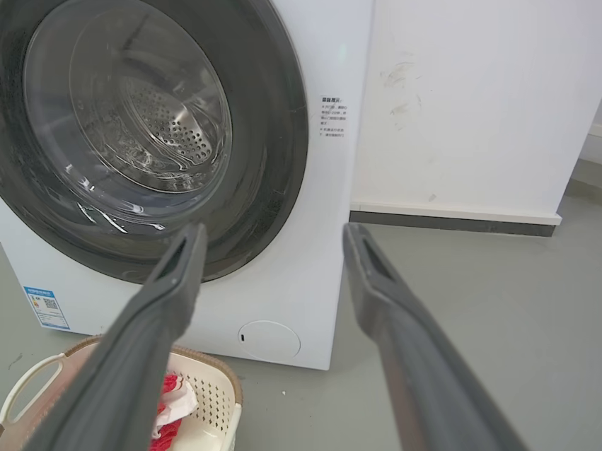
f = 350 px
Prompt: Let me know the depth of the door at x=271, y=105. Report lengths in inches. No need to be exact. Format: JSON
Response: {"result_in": 15}

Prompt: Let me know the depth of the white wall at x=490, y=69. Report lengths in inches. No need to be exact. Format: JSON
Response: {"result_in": 36}

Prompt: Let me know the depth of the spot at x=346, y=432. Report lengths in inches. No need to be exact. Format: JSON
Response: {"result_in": 24}

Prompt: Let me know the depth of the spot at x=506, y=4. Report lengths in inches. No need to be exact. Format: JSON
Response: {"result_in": 33}

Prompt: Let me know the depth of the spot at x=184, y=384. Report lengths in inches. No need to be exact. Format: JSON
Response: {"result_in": 22}

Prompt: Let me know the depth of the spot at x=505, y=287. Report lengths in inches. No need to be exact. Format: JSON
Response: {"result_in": 37}

